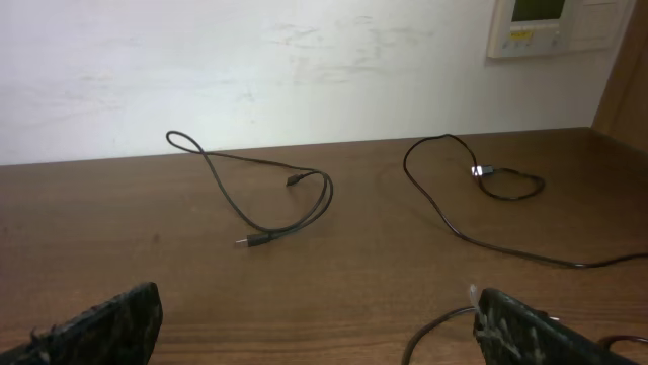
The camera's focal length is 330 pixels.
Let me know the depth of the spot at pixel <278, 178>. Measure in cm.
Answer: The camera is 52.1 cm from the spot at pixel <278, 178>.
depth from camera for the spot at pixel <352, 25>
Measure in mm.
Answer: Approximately 534 mm.
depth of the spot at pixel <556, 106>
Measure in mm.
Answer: Approximately 619 mm.
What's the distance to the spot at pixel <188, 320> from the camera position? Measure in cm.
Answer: The spot at pixel <188, 320> sits about 29.5 cm away.
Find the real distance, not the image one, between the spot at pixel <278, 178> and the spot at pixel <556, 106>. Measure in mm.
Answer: Around 541 mm.
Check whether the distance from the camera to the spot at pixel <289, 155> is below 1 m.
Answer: Yes.
